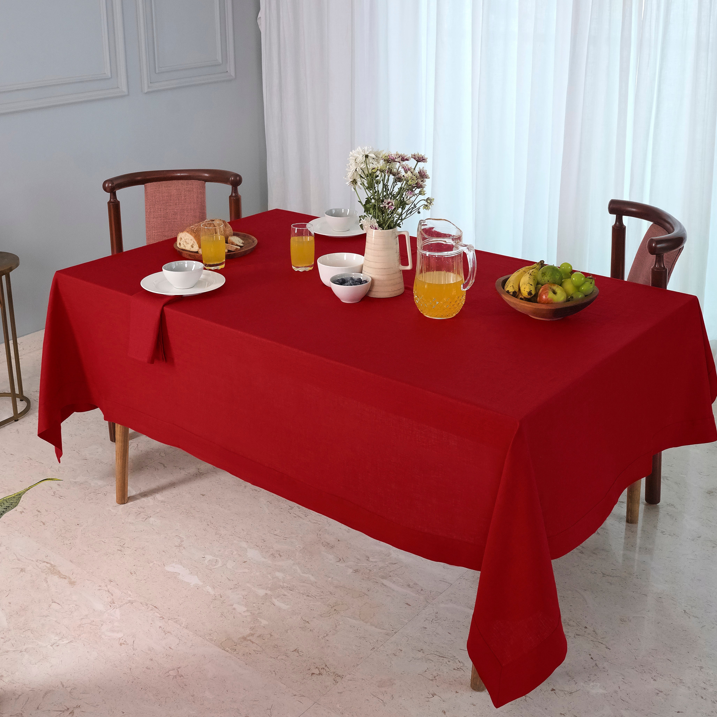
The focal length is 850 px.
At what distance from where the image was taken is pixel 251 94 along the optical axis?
14.9 feet

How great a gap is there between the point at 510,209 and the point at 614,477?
216 cm

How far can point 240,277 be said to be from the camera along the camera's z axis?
2.37m

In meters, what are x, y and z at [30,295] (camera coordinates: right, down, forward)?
(-1.45, -0.28, 3.74)

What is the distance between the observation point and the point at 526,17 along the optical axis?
350 cm

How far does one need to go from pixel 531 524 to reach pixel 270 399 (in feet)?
2.28

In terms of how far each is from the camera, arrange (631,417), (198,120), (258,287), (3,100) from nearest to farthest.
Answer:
1. (631,417)
2. (258,287)
3. (3,100)
4. (198,120)

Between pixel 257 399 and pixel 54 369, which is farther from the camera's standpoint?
pixel 54 369

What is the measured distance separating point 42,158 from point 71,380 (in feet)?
5.15

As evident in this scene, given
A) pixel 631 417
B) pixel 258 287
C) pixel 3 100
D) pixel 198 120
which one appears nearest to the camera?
pixel 631 417

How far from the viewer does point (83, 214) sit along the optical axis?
3855 mm

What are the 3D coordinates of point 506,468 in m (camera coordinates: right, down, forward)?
(0.28, 0.21, 1.59)

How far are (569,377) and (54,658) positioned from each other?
138 cm

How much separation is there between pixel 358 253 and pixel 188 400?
0.67 m

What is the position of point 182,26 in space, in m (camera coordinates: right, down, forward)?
(-0.85, -1.60, 4.08)

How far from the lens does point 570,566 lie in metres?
2.33

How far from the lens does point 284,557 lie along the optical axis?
94.4 inches

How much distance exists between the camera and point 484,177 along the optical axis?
3795mm

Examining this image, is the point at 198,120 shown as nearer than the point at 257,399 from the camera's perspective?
No

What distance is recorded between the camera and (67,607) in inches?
86.6

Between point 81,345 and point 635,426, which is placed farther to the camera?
point 81,345

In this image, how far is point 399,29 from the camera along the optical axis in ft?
12.9

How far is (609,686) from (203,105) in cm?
340
